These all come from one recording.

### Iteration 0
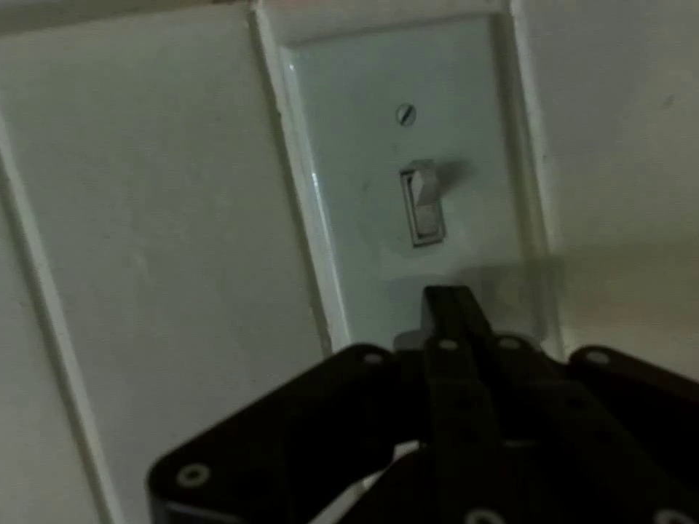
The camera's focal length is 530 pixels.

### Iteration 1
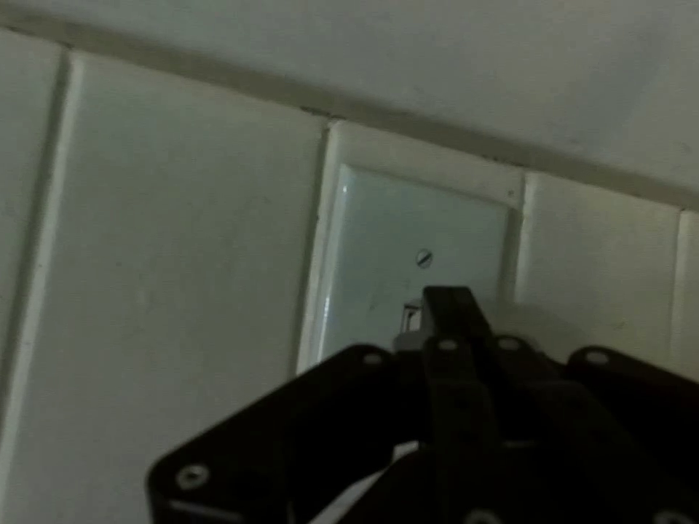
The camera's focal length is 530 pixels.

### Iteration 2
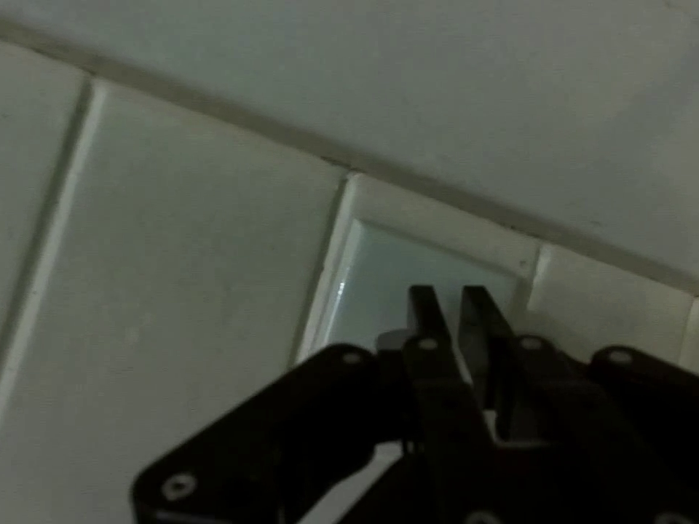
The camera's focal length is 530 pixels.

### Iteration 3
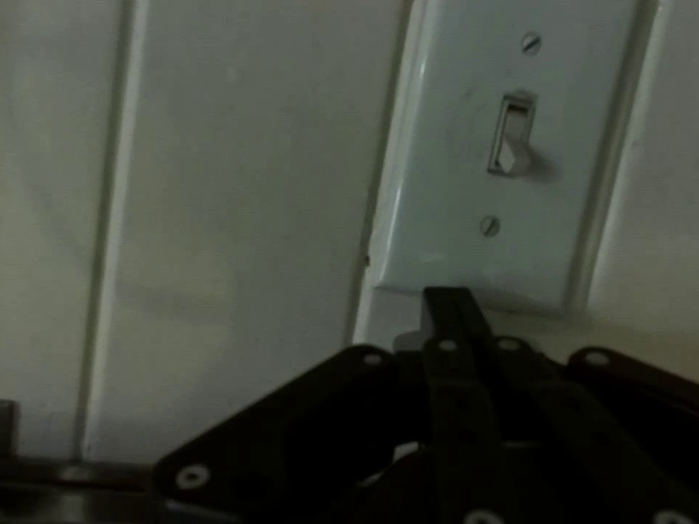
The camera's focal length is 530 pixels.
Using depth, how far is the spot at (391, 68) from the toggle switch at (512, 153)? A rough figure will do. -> ~5 cm
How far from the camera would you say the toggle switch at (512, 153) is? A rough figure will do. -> ~18 cm
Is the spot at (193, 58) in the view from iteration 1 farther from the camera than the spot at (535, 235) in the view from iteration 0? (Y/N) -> N
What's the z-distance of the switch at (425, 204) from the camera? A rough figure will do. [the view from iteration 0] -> ~17 cm
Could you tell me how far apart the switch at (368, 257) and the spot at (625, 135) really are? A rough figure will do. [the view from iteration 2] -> ~10 cm
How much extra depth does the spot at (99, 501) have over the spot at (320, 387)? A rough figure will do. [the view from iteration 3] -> ~6 cm
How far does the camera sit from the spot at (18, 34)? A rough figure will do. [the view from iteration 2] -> ~14 cm
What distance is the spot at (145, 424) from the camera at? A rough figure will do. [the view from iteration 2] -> ~16 cm
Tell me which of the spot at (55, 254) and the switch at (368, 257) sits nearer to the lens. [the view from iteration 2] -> the spot at (55, 254)
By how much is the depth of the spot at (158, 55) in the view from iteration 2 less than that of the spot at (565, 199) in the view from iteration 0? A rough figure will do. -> 4 cm
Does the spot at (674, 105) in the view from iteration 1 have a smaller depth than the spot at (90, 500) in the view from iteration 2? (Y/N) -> N
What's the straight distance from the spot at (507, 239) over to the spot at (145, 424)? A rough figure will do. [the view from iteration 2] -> ~14 cm
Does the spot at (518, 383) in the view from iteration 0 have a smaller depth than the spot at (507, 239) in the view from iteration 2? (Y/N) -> Y
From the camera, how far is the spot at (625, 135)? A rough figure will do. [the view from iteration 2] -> ~19 cm
